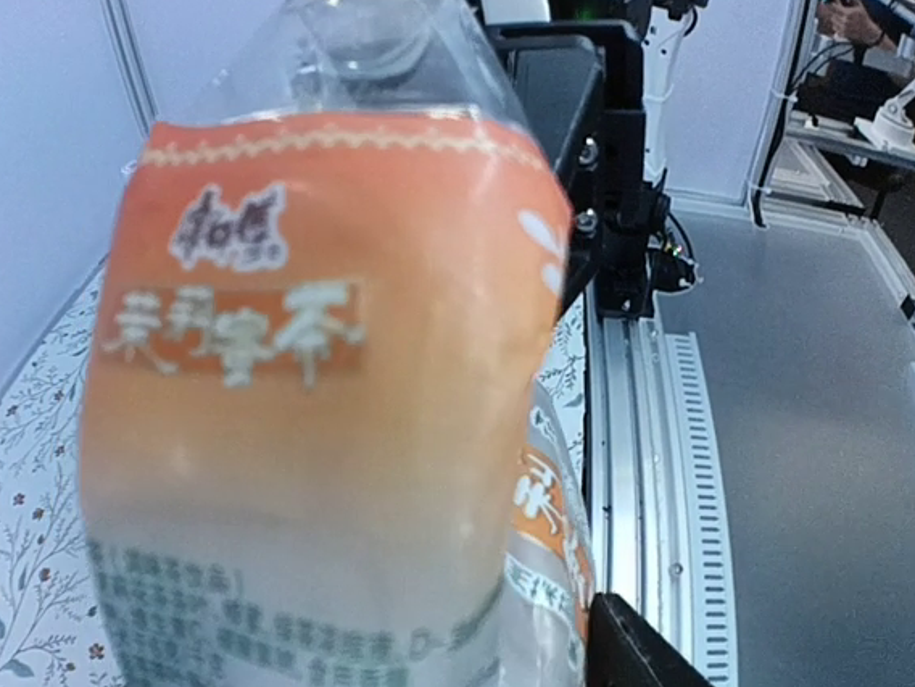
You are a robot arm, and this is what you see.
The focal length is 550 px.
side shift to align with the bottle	0.006 metres left
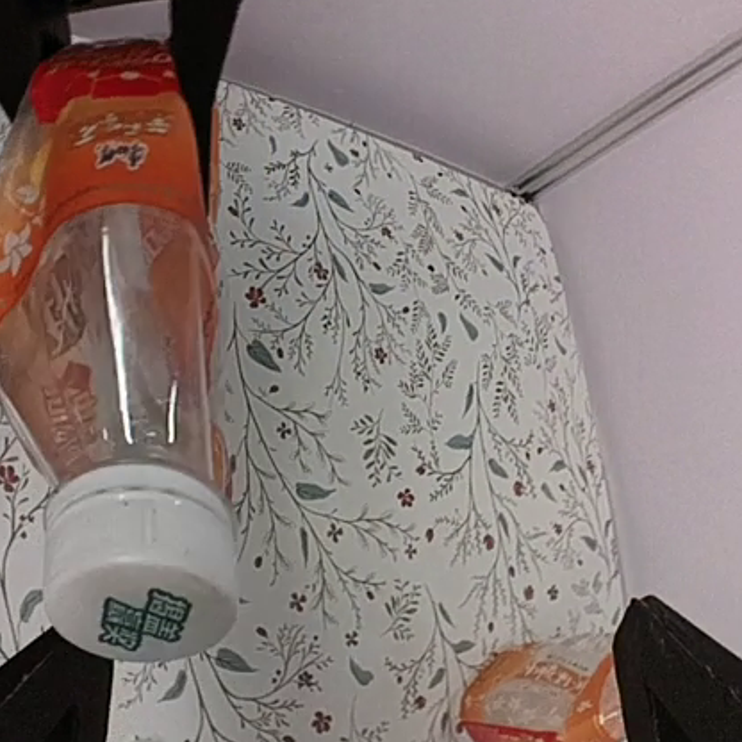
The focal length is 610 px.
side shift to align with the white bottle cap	0.028 metres left
